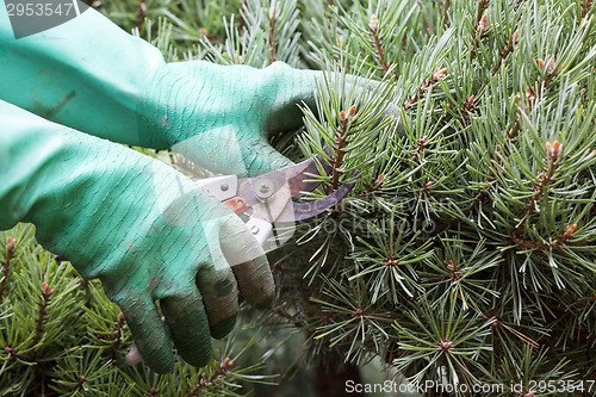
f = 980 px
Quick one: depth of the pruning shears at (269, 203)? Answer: Looks like 28.1 inches.
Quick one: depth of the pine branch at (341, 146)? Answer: Looks like 25.9 inches.
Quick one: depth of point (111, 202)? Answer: Looks like 27.0 inches.
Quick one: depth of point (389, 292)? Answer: Looks like 27.9 inches.
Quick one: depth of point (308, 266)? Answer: Looks like 30.6 inches.
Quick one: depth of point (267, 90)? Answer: Looks like 29.9 inches.
